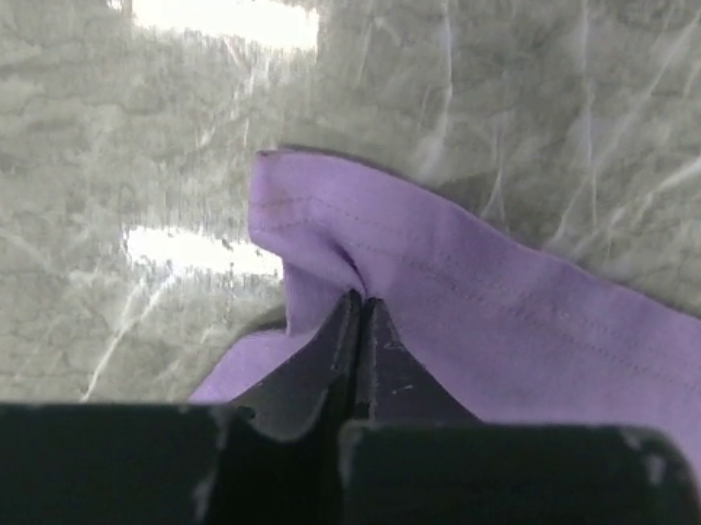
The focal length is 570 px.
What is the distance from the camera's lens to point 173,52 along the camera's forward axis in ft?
0.440

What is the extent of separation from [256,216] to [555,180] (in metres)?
0.076

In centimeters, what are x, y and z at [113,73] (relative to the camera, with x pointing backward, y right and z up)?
(-13.6, -5.6, 4.5)

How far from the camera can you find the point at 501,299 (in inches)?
5.91

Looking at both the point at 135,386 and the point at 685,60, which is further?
the point at 135,386

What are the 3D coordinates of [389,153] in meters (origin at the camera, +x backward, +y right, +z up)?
(-0.140, 0.010, 0.027)

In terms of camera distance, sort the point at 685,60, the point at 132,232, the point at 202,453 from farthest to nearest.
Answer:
the point at 132,232 > the point at 685,60 > the point at 202,453

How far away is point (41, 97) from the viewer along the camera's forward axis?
139 mm

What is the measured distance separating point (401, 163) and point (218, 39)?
0.052 m

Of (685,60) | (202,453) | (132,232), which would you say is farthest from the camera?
(132,232)

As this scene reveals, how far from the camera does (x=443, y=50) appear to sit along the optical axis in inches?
5.15

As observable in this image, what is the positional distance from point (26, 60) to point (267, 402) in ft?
0.355

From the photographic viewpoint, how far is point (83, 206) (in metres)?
0.148

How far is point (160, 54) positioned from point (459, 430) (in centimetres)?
12.8

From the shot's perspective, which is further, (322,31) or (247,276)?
(247,276)

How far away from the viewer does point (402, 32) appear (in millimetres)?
130

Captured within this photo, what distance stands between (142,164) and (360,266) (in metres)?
0.060

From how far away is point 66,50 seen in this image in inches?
5.32

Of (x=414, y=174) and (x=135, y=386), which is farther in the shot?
(x=135, y=386)

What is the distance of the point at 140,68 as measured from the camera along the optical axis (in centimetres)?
13.6

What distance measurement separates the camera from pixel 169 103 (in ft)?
0.453

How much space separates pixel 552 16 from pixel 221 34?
0.077 meters

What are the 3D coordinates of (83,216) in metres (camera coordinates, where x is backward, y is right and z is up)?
(-0.149, -0.068, 0.012)
